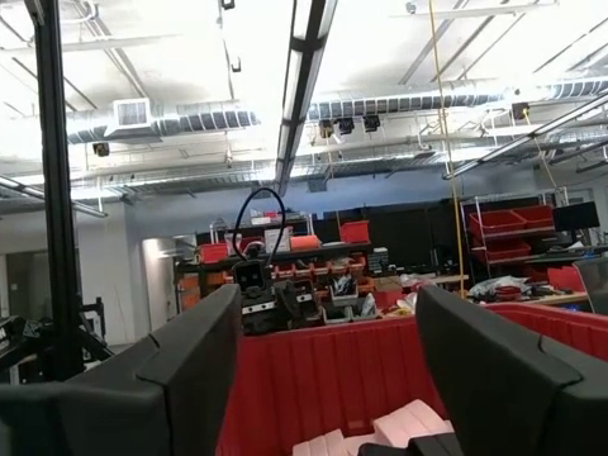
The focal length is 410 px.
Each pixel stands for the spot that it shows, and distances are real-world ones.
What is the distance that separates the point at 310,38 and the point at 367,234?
114.6 centimetres

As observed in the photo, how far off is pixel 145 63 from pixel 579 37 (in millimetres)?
3982

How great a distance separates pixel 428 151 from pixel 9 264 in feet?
17.878

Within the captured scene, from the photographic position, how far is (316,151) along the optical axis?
506.7cm

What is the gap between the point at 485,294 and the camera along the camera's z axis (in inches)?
101.30

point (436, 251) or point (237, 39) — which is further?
point (436, 251)

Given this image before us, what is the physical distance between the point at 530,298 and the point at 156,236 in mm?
4474

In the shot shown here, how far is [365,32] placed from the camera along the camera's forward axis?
11.219ft

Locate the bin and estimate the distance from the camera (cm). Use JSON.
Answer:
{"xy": [323, 367], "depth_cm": 58.9}

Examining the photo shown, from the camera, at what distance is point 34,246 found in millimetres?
5014

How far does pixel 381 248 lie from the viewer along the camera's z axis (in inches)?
189.81

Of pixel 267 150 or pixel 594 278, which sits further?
pixel 267 150

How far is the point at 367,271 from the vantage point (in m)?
2.511

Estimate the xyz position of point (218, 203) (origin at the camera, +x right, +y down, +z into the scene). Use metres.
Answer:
(-1.172, -0.336, 5.585)

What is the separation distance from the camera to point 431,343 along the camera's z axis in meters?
0.097

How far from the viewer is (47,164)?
0.737m

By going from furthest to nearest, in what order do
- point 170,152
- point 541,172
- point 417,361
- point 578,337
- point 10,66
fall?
point 541,172, point 170,152, point 10,66, point 417,361, point 578,337

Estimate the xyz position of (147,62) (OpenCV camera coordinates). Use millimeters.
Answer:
(-1353, -1427, 3495)
